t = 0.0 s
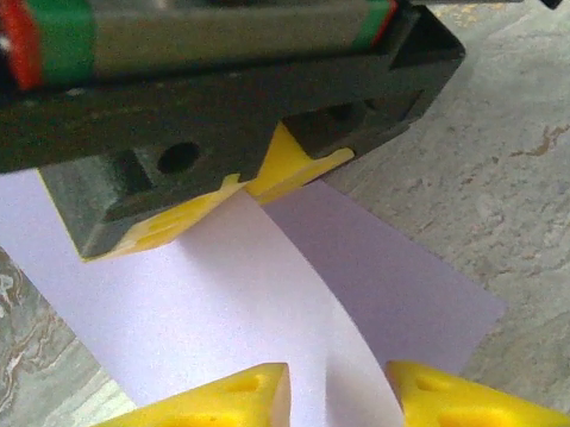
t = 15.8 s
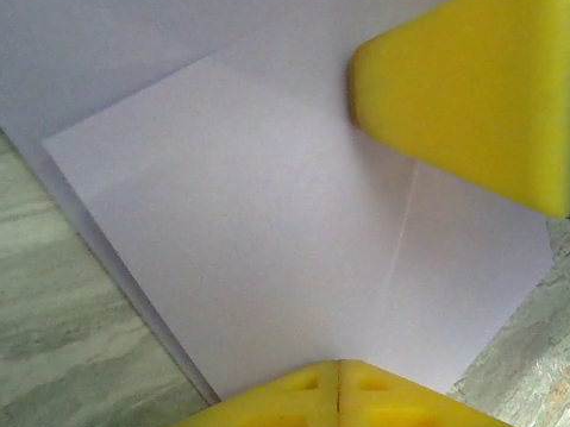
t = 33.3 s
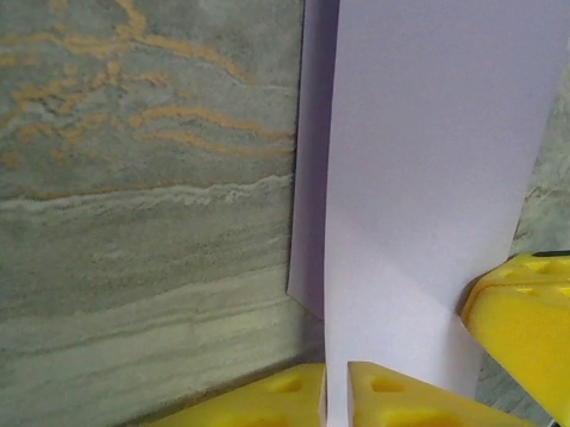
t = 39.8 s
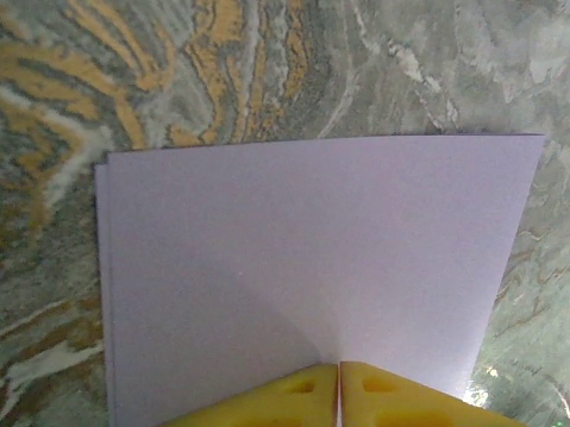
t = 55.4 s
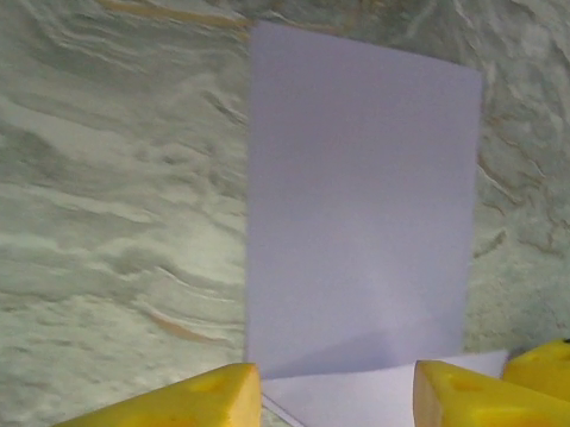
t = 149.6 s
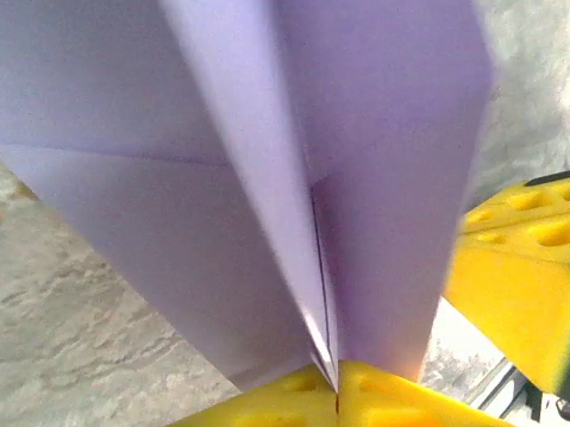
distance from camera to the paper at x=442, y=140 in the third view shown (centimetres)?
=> roughly 10.6 centimeters
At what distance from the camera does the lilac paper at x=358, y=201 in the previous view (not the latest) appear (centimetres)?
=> roughly 15.0 centimeters
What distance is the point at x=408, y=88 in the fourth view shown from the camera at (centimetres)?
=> roughly 7.8 centimeters
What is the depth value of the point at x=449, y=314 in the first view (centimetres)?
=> roughly 12.5 centimeters
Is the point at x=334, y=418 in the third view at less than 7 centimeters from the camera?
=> nope
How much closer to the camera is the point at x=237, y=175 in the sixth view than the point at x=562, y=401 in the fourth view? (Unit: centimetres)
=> 19.2 centimeters
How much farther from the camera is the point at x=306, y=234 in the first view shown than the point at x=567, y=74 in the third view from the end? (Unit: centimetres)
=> 2.9 centimeters
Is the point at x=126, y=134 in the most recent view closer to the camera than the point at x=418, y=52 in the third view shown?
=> yep
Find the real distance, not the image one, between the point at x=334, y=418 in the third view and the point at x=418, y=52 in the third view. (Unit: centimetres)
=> roughly 8.5 centimeters
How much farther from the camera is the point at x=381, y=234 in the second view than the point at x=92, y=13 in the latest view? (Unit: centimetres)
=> 2.8 centimeters
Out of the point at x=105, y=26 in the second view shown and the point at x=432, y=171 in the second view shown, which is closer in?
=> the point at x=105, y=26 in the second view shown
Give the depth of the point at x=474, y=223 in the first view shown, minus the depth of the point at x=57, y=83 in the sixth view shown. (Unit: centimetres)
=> 5.6 centimeters
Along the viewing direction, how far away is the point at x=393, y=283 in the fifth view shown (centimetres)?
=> roughly 16.4 centimeters
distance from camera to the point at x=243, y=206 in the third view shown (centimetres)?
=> roughly 7.5 centimeters
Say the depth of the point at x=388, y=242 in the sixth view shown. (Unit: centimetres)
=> roughly 7.9 centimeters
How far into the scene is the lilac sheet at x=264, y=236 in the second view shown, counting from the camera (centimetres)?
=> roughly 8.1 centimeters
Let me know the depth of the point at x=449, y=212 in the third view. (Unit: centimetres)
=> roughly 11.8 centimeters
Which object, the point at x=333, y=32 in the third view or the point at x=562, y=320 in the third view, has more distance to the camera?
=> the point at x=562, y=320 in the third view
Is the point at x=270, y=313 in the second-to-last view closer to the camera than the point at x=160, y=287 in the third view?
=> nope
